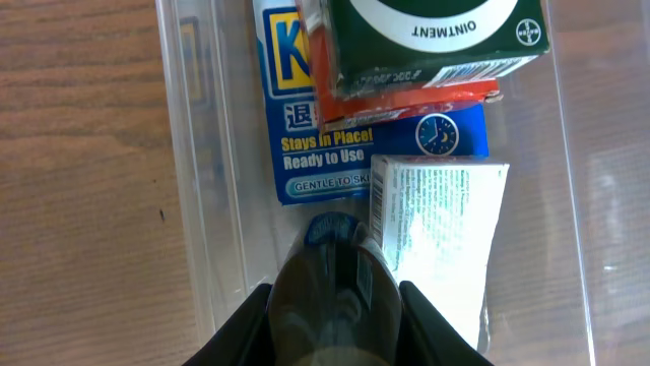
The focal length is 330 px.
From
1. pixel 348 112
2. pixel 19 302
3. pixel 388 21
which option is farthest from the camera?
pixel 19 302

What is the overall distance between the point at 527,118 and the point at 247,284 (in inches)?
7.21

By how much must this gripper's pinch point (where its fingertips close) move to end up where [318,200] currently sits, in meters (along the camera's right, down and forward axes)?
(-0.003, -0.026, 0.055)

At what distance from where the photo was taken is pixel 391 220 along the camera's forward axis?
5.12 inches

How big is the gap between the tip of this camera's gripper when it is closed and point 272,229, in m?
0.090

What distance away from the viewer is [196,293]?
6.98 inches

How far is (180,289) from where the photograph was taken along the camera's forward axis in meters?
0.177

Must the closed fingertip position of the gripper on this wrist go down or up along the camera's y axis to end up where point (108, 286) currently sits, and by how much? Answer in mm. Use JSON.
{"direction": "down", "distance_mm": 21}

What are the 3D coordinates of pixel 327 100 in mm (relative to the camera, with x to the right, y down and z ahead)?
(0, -30, 119)

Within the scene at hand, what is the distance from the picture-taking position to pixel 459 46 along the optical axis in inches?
3.62

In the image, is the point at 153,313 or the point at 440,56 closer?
the point at 440,56

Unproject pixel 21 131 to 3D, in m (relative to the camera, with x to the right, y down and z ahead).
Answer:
(-0.162, -0.027, 0.172)

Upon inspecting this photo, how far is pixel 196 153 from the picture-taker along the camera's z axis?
177 mm

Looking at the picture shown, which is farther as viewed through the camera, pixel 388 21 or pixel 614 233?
pixel 614 233

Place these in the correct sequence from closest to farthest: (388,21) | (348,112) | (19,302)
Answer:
(388,21), (348,112), (19,302)

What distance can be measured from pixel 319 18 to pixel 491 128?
12.7cm

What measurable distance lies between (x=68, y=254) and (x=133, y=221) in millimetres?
38

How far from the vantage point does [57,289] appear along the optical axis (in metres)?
0.173

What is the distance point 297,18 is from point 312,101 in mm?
37

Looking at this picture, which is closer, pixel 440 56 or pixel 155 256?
pixel 440 56

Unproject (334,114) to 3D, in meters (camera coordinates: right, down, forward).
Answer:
(0.002, -0.025, 0.120)

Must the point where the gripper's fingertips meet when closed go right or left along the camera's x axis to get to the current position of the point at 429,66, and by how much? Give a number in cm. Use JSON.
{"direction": "right", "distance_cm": 3.0}

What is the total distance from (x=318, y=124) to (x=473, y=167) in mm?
64

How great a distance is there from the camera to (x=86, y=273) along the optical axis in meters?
0.174

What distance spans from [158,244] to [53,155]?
7.3 cm

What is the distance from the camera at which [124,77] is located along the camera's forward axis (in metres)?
0.175

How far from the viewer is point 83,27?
17.4cm
